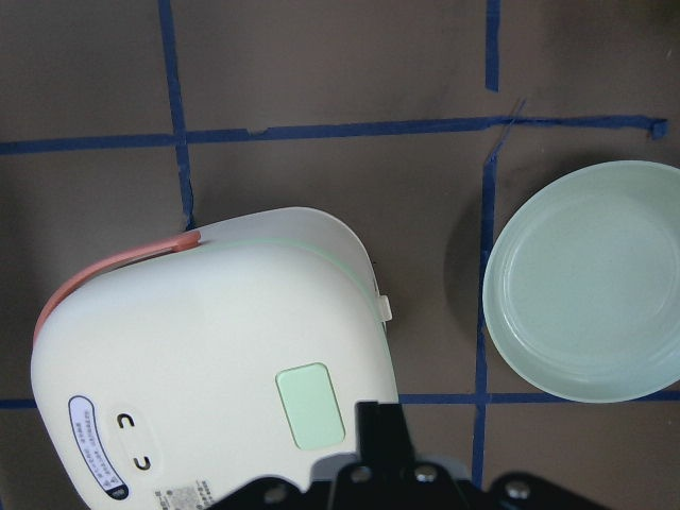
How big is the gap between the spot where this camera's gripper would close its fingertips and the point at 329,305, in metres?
0.086

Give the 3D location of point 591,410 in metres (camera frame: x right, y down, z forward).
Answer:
(0.219, 0.142, 0.437)

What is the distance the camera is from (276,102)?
0.382 meters

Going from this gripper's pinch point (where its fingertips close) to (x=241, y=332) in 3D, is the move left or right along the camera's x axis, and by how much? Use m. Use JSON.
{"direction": "left", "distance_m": 0.061}

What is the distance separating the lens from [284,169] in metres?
0.395

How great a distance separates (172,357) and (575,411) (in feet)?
1.193

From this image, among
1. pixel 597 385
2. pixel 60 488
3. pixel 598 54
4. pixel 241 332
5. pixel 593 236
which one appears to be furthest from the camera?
pixel 60 488

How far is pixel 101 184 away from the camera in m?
0.407

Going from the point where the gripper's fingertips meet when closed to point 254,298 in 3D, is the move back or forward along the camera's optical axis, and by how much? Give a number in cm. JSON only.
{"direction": "forward", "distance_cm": 7.4}

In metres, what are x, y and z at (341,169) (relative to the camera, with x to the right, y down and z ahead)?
(-0.004, -0.066, 0.393)

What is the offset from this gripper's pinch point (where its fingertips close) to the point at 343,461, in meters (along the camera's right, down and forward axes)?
(-0.012, 0.047, 0.089)

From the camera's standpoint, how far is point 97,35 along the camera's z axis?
375 mm

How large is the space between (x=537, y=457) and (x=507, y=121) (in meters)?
0.304

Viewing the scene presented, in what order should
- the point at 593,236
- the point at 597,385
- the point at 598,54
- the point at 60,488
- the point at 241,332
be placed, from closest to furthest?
the point at 241,332 → the point at 598,54 → the point at 593,236 → the point at 597,385 → the point at 60,488

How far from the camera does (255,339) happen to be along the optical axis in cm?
23.5

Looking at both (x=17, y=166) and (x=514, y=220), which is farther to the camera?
(x=17, y=166)

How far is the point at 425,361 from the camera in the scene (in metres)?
0.434

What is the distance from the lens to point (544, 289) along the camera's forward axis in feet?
1.319

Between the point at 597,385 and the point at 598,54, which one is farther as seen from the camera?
the point at 597,385

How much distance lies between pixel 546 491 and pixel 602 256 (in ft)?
1.101

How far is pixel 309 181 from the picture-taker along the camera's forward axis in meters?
0.397

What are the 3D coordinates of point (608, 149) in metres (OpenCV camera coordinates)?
(0.203, -0.079, 0.379)

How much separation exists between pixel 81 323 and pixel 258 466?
0.114 meters

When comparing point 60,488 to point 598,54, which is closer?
point 598,54

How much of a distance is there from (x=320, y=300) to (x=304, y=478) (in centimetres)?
9.6

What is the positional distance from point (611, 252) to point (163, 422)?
1.144 ft

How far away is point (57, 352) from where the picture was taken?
0.240 m
